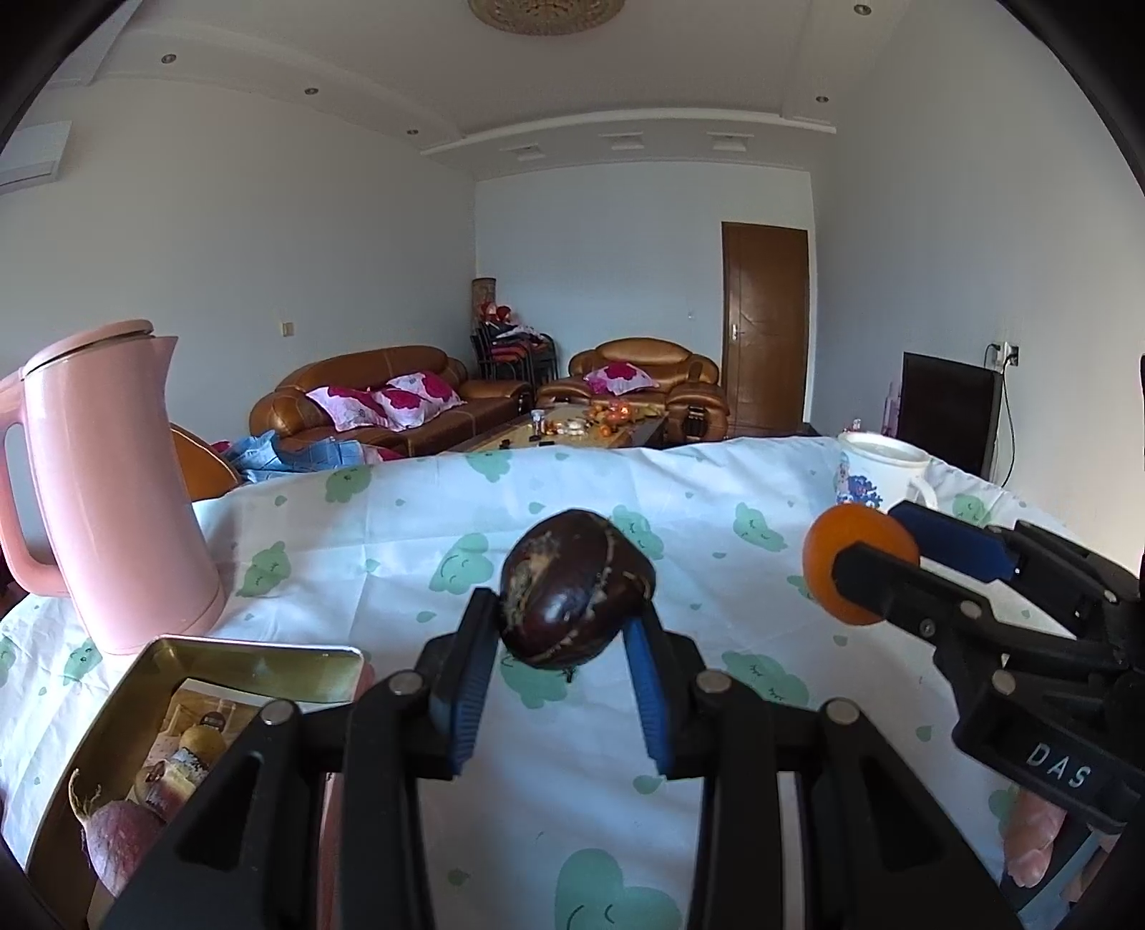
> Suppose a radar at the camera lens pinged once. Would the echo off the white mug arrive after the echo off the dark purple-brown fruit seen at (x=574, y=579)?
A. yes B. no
A
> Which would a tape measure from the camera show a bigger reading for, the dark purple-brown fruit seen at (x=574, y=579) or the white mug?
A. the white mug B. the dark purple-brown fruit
A
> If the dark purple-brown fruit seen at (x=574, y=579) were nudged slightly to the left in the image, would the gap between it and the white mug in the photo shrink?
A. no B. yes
A
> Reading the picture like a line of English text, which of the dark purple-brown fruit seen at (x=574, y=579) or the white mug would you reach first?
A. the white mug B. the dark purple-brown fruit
B
